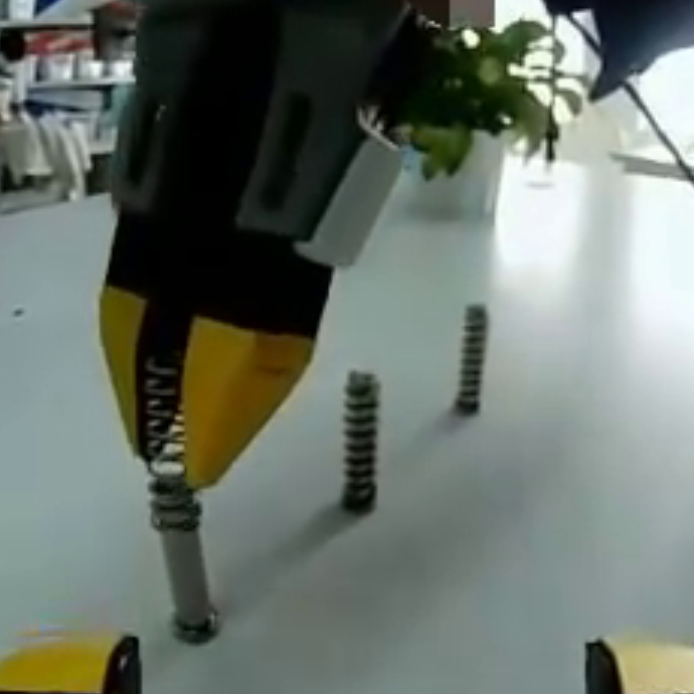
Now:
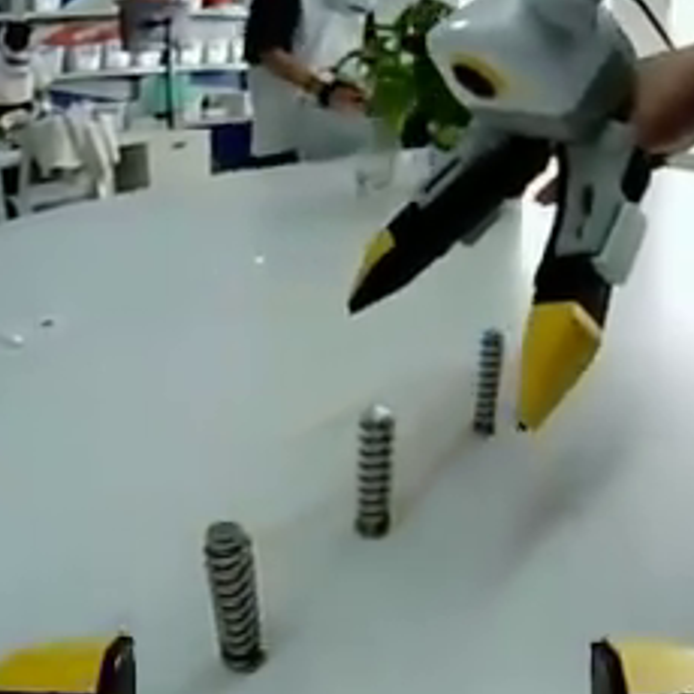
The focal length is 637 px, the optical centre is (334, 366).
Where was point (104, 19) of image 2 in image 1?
[77, 28]
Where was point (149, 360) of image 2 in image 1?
hidden
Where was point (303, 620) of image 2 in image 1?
[283, 593]
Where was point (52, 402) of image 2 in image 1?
[23, 391]
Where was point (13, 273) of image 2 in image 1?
out of view
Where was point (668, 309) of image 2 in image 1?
[645, 305]
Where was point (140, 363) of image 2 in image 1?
hidden
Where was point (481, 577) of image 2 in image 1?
[470, 558]
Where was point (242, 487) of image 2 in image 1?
hidden
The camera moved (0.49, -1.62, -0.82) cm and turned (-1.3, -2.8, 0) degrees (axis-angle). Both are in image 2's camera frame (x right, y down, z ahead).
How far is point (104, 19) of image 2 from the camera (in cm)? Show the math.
Match in image 1: (77, 28)
Lens distortion: too large to triangulate
Estimated depth: about 359.6 cm
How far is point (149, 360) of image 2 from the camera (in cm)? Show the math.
Match in image 1: hidden, so can't triangulate
Estimated depth: about 44.4 cm
